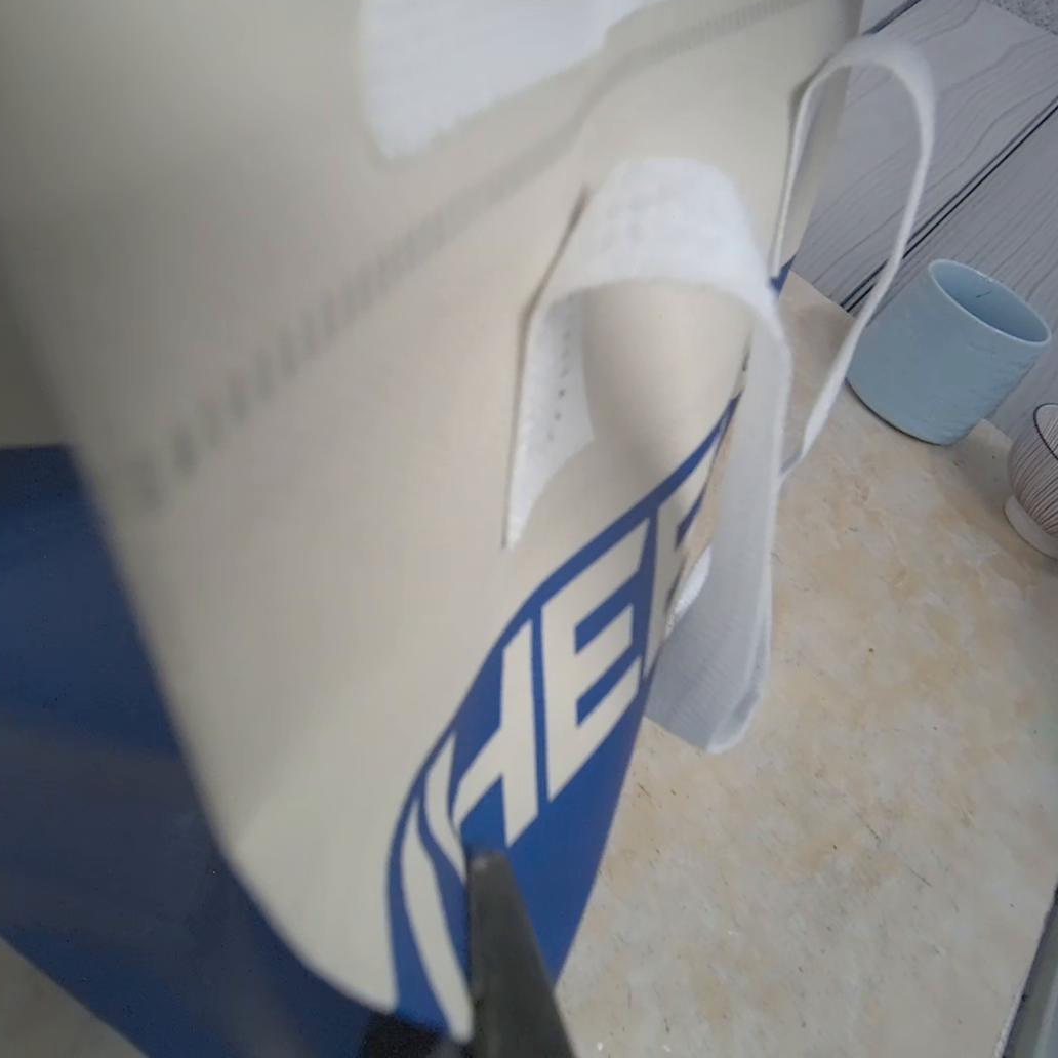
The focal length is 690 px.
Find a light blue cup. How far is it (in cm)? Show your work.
Position in the image: (954, 342)
Opposite edges: (880, 416), (1007, 289)
Size in pixels = √((1007 − 880)² + (416 − 289)²) = 180 px
Physical size ≈ 12.4 cm
Depth = focal length × physical size / size in pixels = 690 × 12.4 / 180 = 47.5 cm
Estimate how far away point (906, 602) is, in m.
0.390
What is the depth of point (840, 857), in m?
0.280
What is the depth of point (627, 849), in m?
0.254
